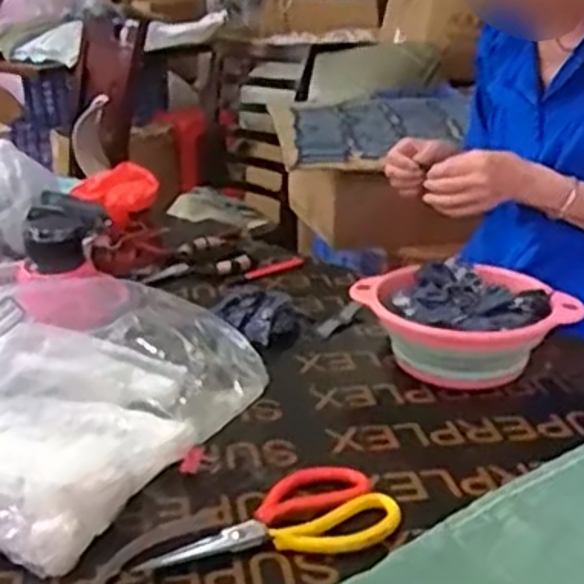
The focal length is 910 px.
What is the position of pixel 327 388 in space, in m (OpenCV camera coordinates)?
(0.036, 0.102, 0.963)

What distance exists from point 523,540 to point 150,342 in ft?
1.223

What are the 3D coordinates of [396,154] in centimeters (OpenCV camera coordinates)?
(13.3, -17.9, 119.2)

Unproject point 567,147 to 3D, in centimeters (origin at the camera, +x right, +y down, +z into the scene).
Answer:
(34.2, -18.0, 117.4)

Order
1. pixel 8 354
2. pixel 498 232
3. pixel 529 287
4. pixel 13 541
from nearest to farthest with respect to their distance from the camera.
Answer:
pixel 13 541 → pixel 8 354 → pixel 529 287 → pixel 498 232

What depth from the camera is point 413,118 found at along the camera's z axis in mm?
1823

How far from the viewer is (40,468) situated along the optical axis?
0.686m

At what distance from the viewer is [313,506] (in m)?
0.732

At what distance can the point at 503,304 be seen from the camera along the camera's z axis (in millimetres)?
943

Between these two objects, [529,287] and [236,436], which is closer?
[236,436]

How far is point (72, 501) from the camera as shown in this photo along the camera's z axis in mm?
673

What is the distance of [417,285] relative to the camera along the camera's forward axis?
3.231 ft

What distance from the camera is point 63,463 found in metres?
0.694

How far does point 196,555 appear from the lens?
2.230 feet

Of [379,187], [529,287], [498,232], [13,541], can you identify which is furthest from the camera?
[379,187]

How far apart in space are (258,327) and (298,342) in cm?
6.0

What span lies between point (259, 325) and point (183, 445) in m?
0.266

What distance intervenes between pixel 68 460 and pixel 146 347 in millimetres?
201

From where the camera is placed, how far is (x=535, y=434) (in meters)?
0.867

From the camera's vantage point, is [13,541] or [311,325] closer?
[13,541]

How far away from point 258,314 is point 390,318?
172 mm

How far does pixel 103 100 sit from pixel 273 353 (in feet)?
5.223
